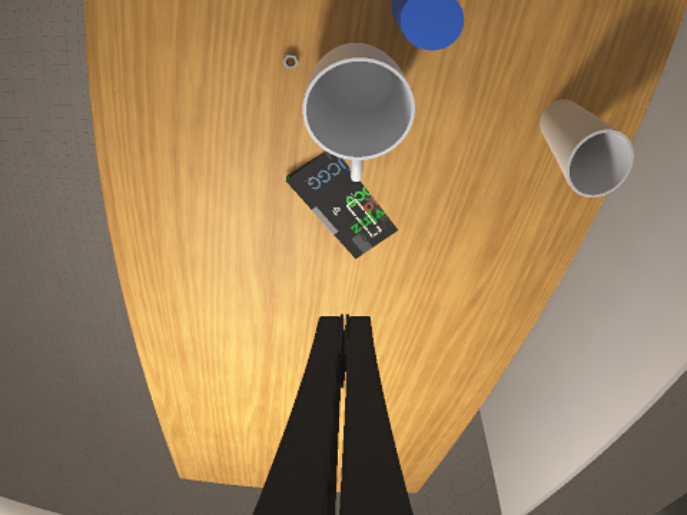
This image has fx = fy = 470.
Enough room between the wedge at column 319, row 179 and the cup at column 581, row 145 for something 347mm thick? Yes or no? No.
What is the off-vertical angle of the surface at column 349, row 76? 90°.
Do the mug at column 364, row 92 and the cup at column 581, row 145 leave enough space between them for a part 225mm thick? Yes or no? No.
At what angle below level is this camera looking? 50°.
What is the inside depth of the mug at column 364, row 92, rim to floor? 77mm.
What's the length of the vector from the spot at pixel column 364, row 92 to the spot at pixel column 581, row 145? 231mm.
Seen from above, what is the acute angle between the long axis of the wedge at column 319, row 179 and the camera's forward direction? 33°.
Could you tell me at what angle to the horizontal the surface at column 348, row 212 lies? 10°.
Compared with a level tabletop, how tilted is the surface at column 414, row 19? 0°.
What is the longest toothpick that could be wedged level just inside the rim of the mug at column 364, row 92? 83mm.
